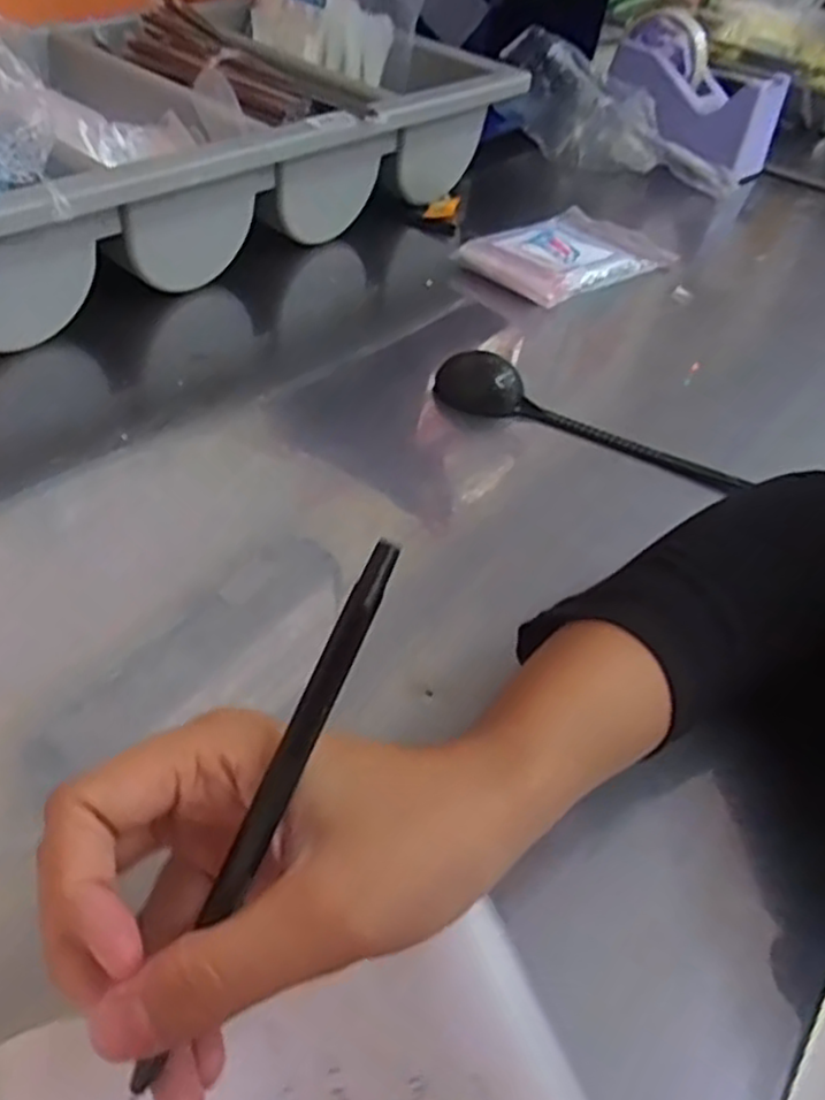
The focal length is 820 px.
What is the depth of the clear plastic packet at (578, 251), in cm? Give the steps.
Edge pixels: (453, 254), (677, 260)
Real span ~ 16.1 cm
Span in the image = sqrt((677 - 453)**2 + (260 - 254)**2) = 224 px
Distance from the camera = focal length * real span / span in the image = 820 * 16.1 / 224 = 58.9 cm
